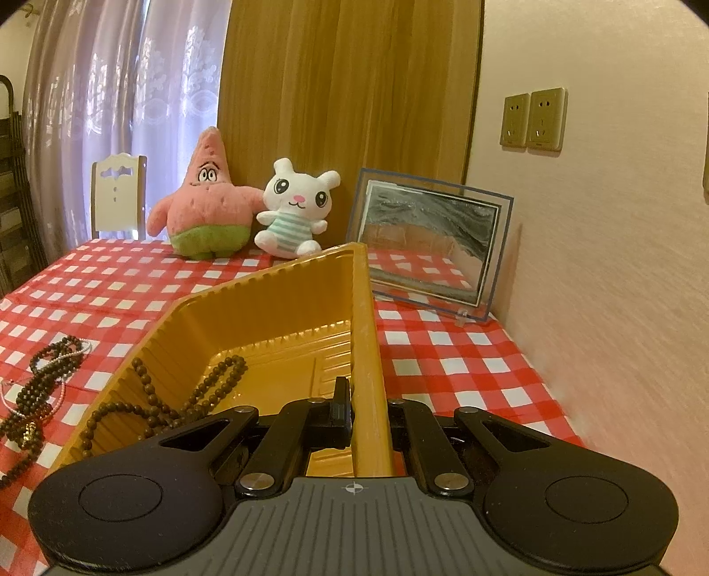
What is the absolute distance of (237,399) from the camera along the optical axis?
0.760 feet

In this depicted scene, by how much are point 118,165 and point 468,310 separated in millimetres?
1629

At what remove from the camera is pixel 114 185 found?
119.3 centimetres

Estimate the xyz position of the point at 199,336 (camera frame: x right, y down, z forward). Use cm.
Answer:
(-14.9, 2.9, 28.8)

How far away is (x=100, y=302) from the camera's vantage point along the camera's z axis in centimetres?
37.8

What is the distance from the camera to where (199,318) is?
28.9 centimetres

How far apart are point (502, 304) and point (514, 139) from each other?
0.245m

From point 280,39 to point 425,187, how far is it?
41.3 centimetres

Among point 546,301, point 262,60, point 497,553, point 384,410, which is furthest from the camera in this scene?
point 262,60

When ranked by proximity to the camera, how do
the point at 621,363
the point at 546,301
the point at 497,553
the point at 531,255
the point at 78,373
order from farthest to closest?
the point at 531,255 → the point at 546,301 → the point at 78,373 → the point at 621,363 → the point at 497,553

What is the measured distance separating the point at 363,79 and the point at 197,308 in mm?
496

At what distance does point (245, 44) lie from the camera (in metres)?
0.452

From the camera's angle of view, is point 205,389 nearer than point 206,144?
Yes

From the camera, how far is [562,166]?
29.9 cm

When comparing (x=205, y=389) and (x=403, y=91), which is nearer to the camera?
(x=205, y=389)

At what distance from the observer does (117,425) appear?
0.155 metres

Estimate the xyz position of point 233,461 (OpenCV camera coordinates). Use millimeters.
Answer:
(-29, 36, 67)

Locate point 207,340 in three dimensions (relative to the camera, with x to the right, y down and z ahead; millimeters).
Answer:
(-143, 33, 292)

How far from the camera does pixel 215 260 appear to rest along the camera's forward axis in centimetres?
53.9

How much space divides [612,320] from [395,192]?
308 mm

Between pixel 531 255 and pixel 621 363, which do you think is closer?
pixel 621 363

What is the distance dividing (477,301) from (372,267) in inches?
5.87

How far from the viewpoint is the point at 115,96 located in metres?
1.036
